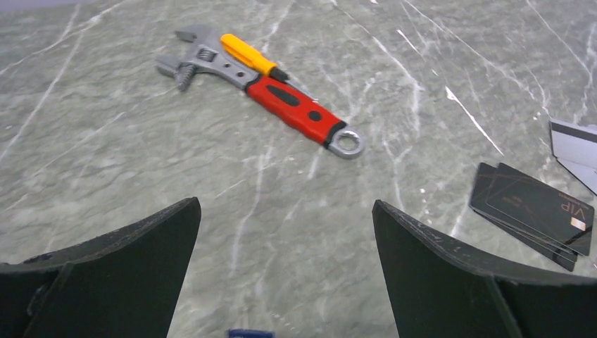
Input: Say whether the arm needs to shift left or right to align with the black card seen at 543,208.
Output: right
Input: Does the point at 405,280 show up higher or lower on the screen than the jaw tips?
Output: lower
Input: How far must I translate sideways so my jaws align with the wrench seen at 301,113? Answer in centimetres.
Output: right: 0.8 cm
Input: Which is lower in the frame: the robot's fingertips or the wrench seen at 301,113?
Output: the robot's fingertips
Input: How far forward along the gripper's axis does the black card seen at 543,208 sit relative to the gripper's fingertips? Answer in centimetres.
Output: 6.5 cm
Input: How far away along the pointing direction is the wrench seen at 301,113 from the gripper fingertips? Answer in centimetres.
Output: 14.9 cm
